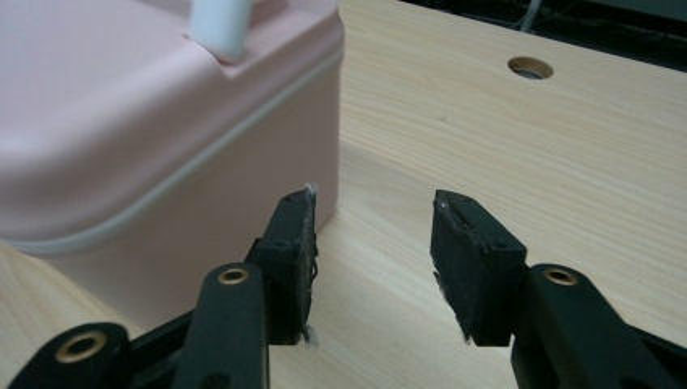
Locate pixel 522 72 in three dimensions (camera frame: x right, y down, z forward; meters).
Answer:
(0.212, -0.144, 0.414)

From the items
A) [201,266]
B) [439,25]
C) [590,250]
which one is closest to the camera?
[201,266]

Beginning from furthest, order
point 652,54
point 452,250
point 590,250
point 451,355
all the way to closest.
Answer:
point 652,54, point 590,250, point 451,355, point 452,250

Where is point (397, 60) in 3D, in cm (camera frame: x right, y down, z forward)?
(6.3, -15.4, 40.7)

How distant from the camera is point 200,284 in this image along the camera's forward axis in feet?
0.522

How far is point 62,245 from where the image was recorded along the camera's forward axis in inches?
4.04

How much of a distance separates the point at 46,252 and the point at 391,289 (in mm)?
178

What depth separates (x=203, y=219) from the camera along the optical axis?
0.464 feet

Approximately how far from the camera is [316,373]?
19.5cm

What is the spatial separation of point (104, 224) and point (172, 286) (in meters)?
0.050

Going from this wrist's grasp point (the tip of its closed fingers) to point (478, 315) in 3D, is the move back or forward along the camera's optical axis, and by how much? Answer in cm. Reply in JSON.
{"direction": "back", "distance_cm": 3.7}

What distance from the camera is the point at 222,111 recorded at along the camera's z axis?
12.6 cm

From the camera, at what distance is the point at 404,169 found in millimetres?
297

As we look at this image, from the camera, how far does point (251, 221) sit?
175 mm

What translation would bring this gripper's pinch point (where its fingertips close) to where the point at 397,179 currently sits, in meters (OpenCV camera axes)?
(0.036, -0.019, 0.177)

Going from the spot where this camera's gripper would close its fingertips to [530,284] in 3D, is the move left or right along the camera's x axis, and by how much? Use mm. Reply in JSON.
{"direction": "right", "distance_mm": 27}

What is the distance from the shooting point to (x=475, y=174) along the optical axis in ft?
0.963

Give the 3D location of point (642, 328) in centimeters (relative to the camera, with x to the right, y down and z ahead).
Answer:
(18.1, 8.1, 21.2)

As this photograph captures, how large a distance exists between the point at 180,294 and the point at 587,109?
1.291 ft

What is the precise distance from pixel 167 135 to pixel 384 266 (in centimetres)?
16.6

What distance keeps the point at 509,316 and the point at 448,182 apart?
0.727ft

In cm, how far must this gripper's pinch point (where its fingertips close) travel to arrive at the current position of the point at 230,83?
6.8

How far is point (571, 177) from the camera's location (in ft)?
0.956

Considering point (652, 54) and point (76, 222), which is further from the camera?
point (652, 54)

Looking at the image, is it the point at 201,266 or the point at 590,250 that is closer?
the point at 201,266

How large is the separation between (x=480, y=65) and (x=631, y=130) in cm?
16.0
